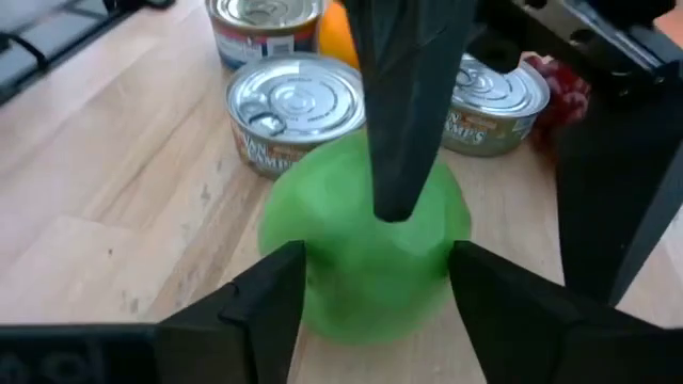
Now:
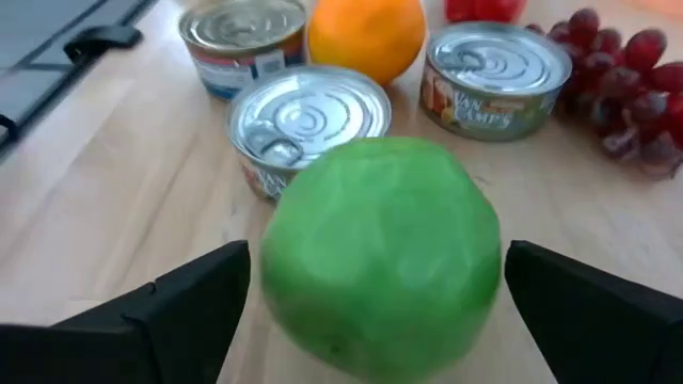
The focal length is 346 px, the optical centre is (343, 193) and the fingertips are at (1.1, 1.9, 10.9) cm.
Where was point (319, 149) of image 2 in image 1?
[301, 128]
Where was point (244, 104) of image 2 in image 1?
[246, 77]
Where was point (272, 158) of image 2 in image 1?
[258, 128]
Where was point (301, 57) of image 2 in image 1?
[311, 45]
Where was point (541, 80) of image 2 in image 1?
[519, 106]
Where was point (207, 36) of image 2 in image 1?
[230, 11]
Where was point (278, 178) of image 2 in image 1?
[260, 146]
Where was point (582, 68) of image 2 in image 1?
[558, 104]
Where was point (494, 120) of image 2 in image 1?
[468, 134]
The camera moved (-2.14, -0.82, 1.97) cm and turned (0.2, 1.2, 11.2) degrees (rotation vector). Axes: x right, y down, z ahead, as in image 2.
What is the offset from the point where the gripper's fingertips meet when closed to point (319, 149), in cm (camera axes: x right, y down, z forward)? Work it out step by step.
Match in image 1: (301, 128)
Lens distortion: small
Corrected for the turn = (301, 128) rotated by (-0.2, -1.2, -11.2) degrees = (282, 139)
Disparity in x = 282 - 319 = -37 px
Pixels from centre = 282 - 343 = -61 px
Depth = (focal length * move right - pixels from centre * move ahead) / disparity = (346 * (-2.14) - (-61) * 1.97) / (-37) = (-740.44 - (-120.17)) / (-37) = -620.27 / (-37) = 16.8 cm
Right of the camera = (x - centre x) * depth / focal length = (319 - 343) * 16.8 / 346 = -1.2 cm
Down from the camera = (y - centre y) * depth / focal length = (149 - 193) * 16.8 / 346 = -2.1 cm
Offset = (right, down, depth) - fingertips = (-1.2, -2.1, 16.8) - (1.1, 1.9, 10.9) = (-2.3, -4.0, 5.9) cm
Would closing now pinch that exact spot? no
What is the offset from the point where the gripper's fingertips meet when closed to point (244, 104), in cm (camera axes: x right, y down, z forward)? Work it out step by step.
Match in image 1: (246, 77)
Lens distortion: small
Corrected for the turn = (246, 77) rotated by (-0.2, -1.2, -11.2) degrees = (218, 99)
Disparity in x = 218 - 244 = -26 px
Pixels from centre = 218 - 343 = -125 px
Depth = (focal length * move right - pixels from centre * move ahead) / disparity = (346 * (-2.14) - (-125) * 1.97) / (-26) = (-740.44 - (-246.25)) / (-26) = -494.19 / (-26) = 19.0 cm
Right of the camera = (x - centre x) * depth / focal length = (244 - 343) * 19.0 / 346 = -5.4 cm
Down from the camera = (y - centre y) * depth / focal length = (104 - 193) * 19.0 / 346 = -4.9 cm
Offset = (right, down, depth) - fingertips = (-5.4, -4.9, 19.0) - (1.1, 1.9, 10.9) = (-6.5, -6.8, 8.1) cm
Would closing now pinch that exact spot? no
